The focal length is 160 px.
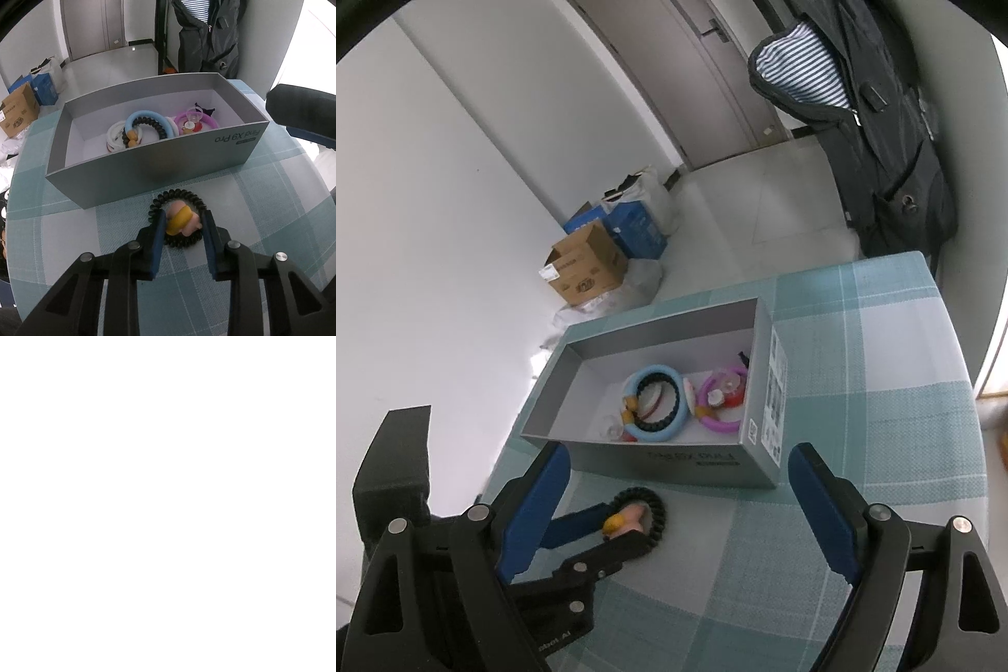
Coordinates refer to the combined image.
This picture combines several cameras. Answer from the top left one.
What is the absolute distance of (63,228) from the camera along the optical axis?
12.4 cm

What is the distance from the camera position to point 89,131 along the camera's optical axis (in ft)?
0.572

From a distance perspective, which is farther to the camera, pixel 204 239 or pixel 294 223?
pixel 294 223

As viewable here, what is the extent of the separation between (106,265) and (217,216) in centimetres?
10.2

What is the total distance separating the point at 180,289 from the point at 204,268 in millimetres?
27

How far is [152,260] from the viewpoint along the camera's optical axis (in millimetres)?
67

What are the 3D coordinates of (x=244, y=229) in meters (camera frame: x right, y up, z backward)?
(0.068, -0.056, -0.124)

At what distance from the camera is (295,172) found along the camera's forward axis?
0.507 ft

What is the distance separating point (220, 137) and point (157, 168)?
0.171ft

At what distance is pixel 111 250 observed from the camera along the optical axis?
117 millimetres

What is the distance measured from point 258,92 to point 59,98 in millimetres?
1398

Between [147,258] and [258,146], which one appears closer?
[147,258]

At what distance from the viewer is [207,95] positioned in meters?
0.184

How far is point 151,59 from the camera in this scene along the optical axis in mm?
1361

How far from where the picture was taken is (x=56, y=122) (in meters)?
0.212

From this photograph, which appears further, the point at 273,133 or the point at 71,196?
the point at 273,133

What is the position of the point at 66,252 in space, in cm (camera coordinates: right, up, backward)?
(-9.7, -7.6, -11.2)
